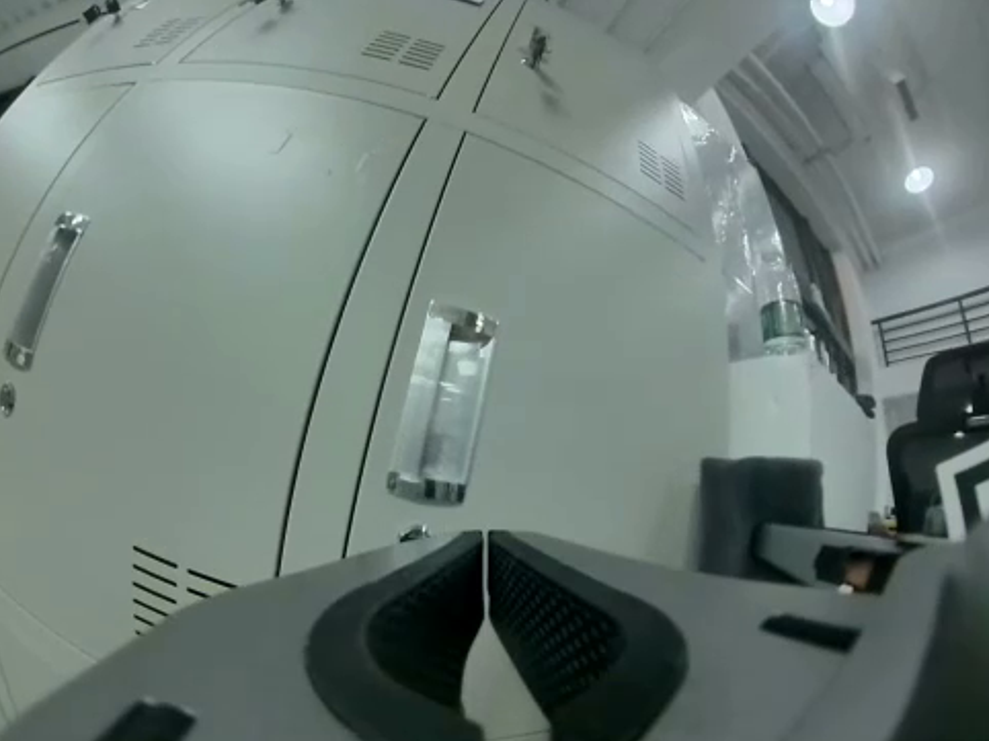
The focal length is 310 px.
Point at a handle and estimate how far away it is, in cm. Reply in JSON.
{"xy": [450, 368], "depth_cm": 16.9}
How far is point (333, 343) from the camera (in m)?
0.15
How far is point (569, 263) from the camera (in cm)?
20.8
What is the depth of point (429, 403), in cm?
16.2
